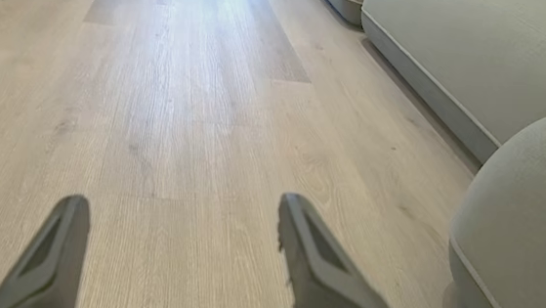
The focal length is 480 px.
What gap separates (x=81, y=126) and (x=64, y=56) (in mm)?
399

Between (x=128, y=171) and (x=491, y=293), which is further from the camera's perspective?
(x=128, y=171)

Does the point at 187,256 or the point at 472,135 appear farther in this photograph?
the point at 472,135

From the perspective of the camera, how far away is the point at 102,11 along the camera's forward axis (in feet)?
5.463

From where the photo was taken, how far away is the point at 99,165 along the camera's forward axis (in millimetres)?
913

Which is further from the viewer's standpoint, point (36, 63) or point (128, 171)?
point (36, 63)

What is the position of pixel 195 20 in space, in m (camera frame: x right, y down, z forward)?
(-0.293, -0.505, 1.767)

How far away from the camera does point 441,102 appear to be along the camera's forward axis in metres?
1.300

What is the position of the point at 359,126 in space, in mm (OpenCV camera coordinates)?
(215, -71, 1273)

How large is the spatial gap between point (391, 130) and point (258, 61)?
48.1 centimetres

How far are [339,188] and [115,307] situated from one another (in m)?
0.533

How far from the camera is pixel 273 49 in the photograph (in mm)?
1637

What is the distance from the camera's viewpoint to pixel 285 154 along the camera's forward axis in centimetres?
108.5

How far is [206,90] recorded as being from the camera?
1285 mm

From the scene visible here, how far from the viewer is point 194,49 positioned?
151.3 cm

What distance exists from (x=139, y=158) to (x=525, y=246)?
2.218 feet

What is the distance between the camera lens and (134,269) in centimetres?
71.6

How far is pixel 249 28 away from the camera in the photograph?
5.813ft

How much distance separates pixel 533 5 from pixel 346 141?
49.8 cm

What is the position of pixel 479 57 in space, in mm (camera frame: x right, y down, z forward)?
(460, -221, 1162)

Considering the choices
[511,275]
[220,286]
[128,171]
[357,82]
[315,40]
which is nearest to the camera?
[511,275]

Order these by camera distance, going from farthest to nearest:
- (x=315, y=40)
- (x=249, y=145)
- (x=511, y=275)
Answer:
(x=315, y=40) > (x=249, y=145) > (x=511, y=275)

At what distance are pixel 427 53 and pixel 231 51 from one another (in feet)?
1.918
